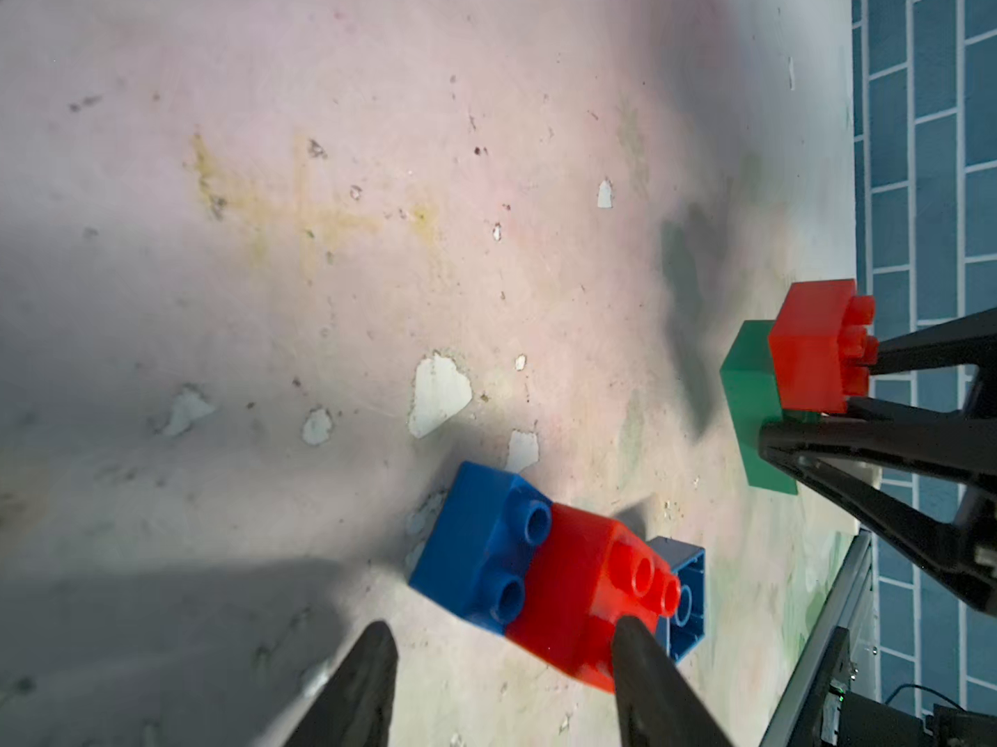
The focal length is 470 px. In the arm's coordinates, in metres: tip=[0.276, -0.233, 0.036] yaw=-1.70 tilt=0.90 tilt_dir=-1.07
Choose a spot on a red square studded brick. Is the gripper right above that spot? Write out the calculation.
Red square studded brick: at (585, 592)
Where the gripper would land: (481, 613)
Error right in the picture ≈ 0.018 m
Error up in the picture ≈ 0.003 m
Picture right, in the arm's axes = (cos(yaw), sin(yaw)) = (cos(-1.70), sin(-1.70)) = (-0.129, -0.992)
Picture up, in the arm's axes = (-sin(yaw), cos(yaw)) = (0.992, -0.129)
Move = error right × picture right + error up × picture up = 0.018 × (-0.129, -0.992) + 0.003 × (0.992, -0.129) = (0.001, -0.018) m
New position = tip + move = (0.276, -0.233) + (0.001, -0.018) = (0.277, -0.251) m
Length of the move = √(0.001² + (-0.018)²) = 0.018 m
Lined up (within 0.02 m)? 0.018 < 0.02, so yes
